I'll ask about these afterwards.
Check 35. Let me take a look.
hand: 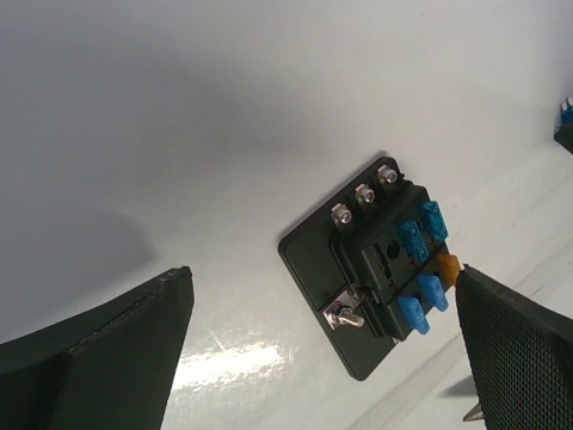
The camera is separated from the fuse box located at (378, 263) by 7 inches.
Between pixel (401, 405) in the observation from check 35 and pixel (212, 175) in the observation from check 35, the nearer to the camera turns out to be pixel (212, 175) in the observation from check 35.
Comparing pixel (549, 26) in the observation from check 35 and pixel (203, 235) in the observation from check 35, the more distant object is pixel (549, 26) in the observation from check 35.
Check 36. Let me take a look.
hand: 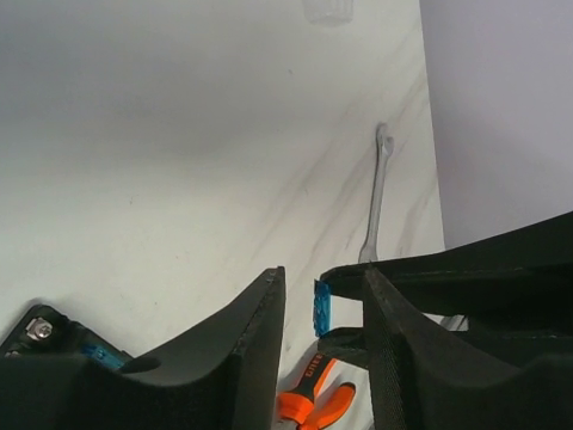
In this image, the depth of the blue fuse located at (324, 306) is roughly 7 inches.
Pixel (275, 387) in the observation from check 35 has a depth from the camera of 8 inches.
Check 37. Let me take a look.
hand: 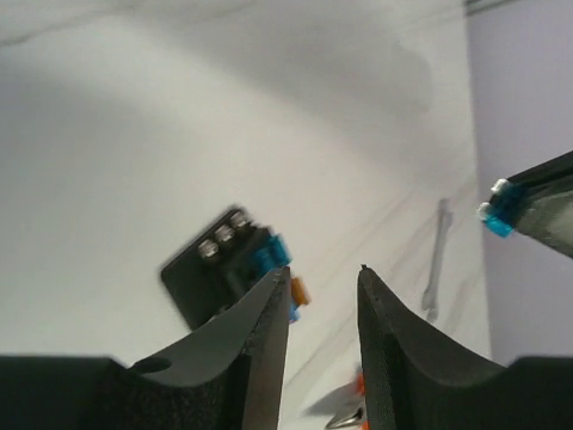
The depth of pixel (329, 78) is 15 inches.
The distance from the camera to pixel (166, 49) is 10 inches.
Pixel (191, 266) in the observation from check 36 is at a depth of 11 inches.
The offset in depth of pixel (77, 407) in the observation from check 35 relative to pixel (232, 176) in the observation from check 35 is -4 inches.
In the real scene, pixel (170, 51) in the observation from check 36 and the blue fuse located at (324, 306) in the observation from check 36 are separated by 7 inches, point to point.
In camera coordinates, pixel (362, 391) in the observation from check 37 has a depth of 15 inches.
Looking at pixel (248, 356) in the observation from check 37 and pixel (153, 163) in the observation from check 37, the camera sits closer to pixel (248, 356) in the observation from check 37.
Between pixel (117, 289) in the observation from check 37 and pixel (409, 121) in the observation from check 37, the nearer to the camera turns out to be pixel (117, 289) in the observation from check 37.
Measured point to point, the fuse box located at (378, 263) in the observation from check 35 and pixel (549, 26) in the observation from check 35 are 9 inches apart.
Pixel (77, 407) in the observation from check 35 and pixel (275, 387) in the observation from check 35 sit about 5 inches from each other.
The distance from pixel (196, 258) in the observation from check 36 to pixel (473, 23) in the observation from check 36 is 23 inches.
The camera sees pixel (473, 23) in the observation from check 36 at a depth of 26 inches.
